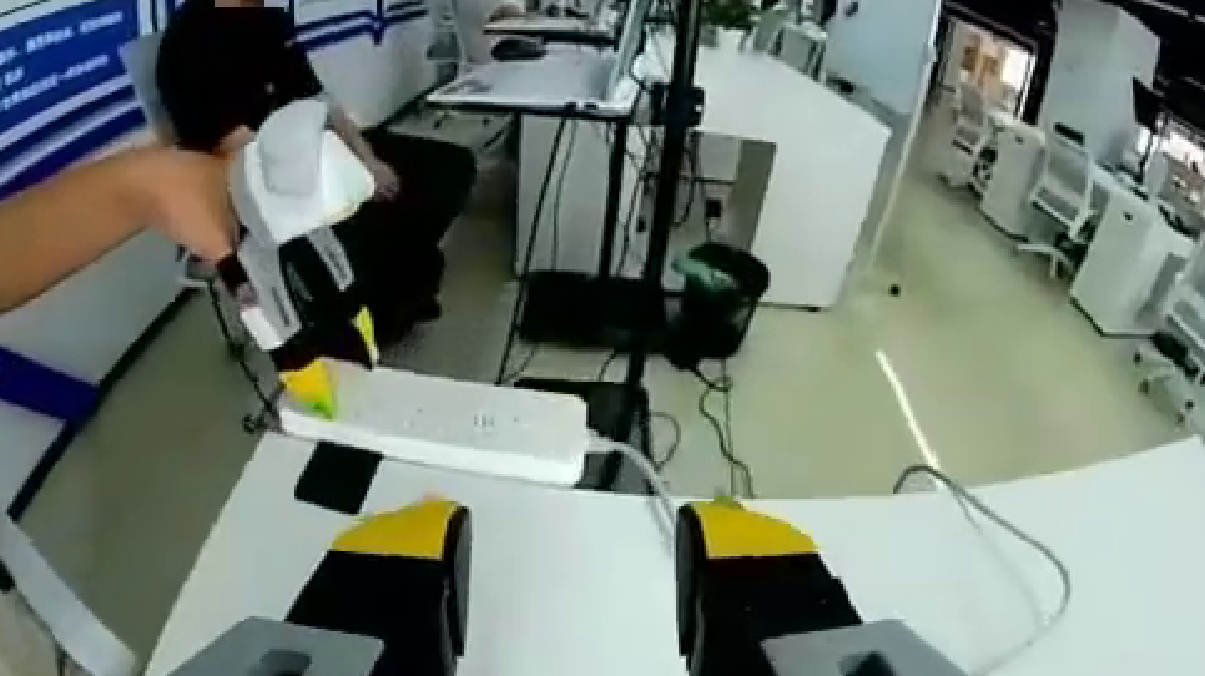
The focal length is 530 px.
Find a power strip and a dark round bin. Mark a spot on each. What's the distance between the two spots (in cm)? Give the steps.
Power strip: at (392, 412), depth ≈ 34.7 cm
Dark round bin: at (709, 325), depth ≈ 152.5 cm
Difference across the image ≈ 54.0 cm
Depth difference = 152.5 − 34.7 = 117.8 cm
Total distance = √(difference across the image² + depth difference²) = √(54.0² + 117.8²) = 129.6 cm
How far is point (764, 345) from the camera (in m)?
1.662
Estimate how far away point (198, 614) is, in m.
0.201
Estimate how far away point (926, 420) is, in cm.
136.8
